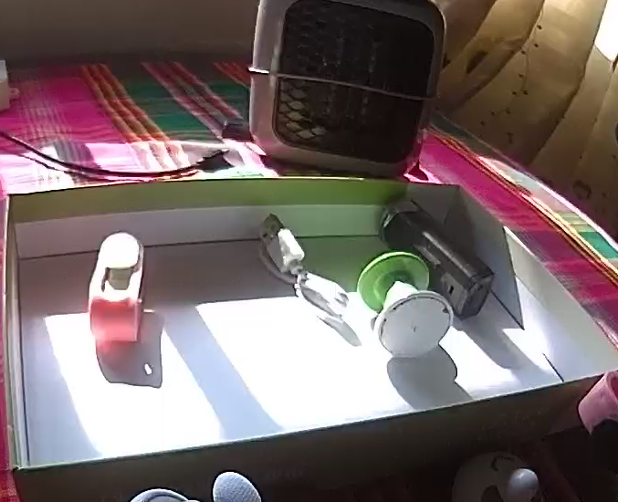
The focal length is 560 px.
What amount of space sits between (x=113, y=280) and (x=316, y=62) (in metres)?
0.200

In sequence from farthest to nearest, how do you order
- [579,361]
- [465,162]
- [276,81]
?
[465,162] > [276,81] > [579,361]

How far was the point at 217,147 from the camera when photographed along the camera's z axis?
1.254 feet

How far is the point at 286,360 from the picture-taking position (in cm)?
21.7

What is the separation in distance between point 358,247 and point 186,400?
143mm

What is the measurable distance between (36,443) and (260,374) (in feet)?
0.285

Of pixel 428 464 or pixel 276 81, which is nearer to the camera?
pixel 428 464

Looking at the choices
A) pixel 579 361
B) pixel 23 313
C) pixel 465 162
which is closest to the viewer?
pixel 23 313

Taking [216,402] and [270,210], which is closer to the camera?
[216,402]

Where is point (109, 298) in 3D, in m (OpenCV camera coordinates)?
(-0.072, 0.016, 0.194)

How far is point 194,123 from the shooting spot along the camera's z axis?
419mm

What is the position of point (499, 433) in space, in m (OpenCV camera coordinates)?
(0.073, 0.062, 0.193)

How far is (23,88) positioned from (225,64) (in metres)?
0.223

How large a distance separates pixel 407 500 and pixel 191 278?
0.133 metres

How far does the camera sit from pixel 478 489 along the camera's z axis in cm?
16.4

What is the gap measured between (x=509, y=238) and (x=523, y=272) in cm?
1.9

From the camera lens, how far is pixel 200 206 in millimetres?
262

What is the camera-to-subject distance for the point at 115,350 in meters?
0.200

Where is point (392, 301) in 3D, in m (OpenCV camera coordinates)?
(0.033, 0.019, 0.221)

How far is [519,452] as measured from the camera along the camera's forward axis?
8.31 inches

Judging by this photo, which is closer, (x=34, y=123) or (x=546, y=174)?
(x=34, y=123)

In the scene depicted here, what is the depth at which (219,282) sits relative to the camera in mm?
250

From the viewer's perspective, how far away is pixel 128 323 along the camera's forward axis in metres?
0.196
